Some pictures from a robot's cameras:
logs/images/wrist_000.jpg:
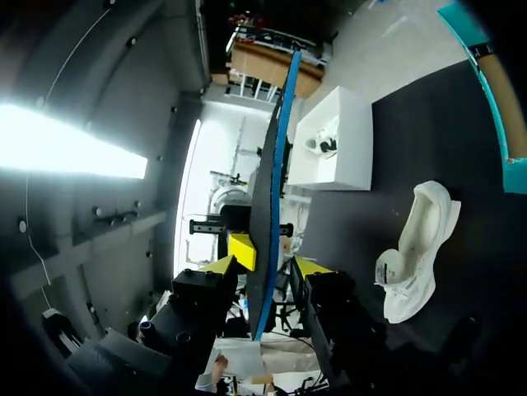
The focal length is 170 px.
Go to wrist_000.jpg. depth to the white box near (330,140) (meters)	0.60
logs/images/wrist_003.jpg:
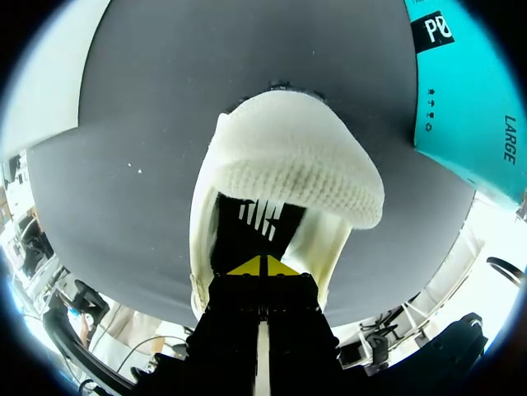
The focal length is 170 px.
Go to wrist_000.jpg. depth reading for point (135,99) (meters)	2.26
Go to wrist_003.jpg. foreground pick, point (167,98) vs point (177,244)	point (167,98)
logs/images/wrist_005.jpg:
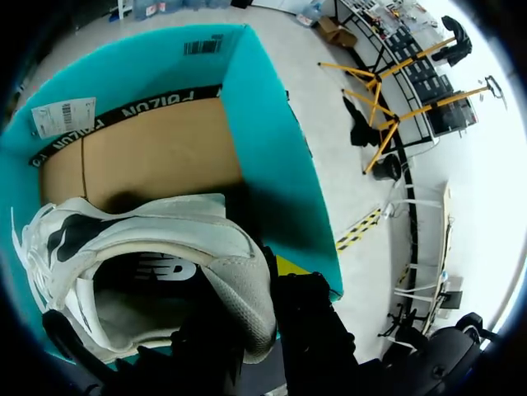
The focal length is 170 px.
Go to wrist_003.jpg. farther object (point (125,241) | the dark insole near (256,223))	point (125,241)
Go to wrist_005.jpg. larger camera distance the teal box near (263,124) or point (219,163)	point (219,163)
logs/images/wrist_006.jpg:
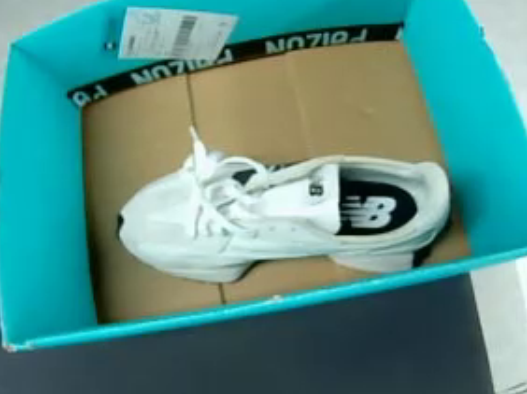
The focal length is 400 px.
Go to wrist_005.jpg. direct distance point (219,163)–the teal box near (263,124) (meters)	0.11
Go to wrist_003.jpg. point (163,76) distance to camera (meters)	0.11
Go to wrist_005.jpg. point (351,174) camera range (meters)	1.45
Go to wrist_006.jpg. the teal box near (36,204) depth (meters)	0.32
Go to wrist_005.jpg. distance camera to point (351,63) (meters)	1.80
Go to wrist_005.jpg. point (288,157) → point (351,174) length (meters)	1.53
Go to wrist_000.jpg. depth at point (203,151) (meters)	4.50
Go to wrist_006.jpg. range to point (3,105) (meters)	0.29
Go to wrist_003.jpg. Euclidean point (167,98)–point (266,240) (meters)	0.14
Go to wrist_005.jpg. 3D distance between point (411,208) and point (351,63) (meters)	2.39
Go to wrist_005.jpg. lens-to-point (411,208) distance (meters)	1.99
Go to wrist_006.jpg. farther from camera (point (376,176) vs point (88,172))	point (88,172)
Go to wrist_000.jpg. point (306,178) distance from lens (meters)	0.77
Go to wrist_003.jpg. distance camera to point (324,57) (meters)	0.11
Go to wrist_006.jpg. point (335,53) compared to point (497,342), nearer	point (497,342)
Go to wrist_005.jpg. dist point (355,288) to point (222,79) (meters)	1.91
